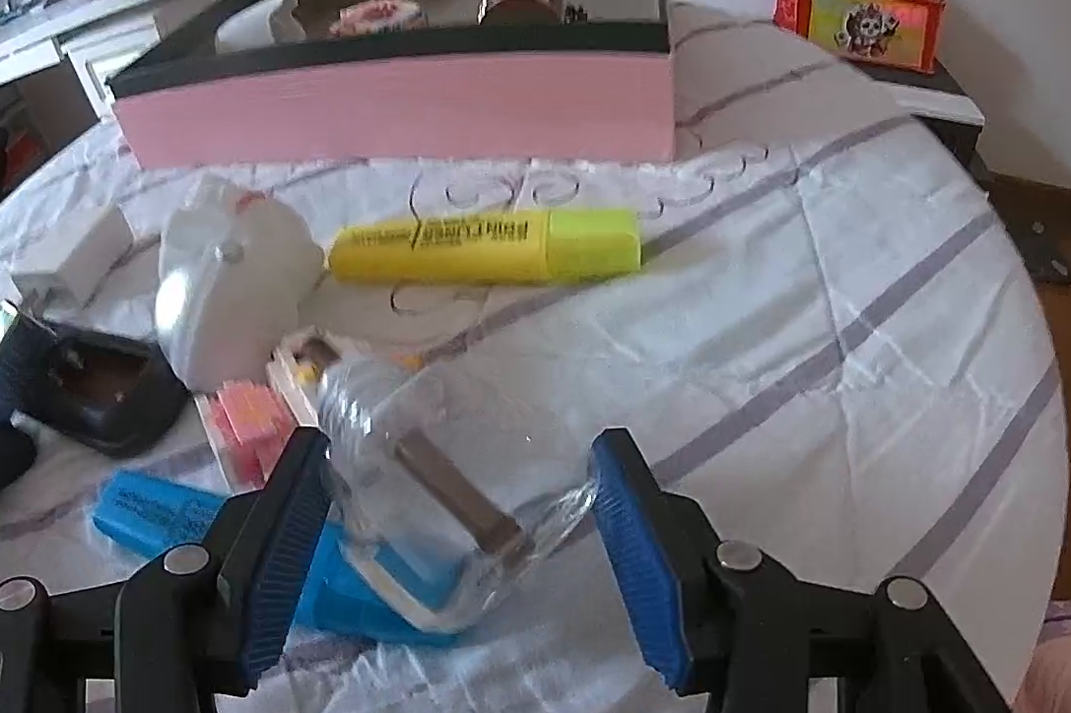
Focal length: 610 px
[request] Let's figure out how wide the yellow highlighter is.
[reply] 2.3 cm
[request] Depth reading at the red box?
[reply] 85.7 cm
[request] Next: overall length of the yellow highlighter.
[reply] 10.2 cm
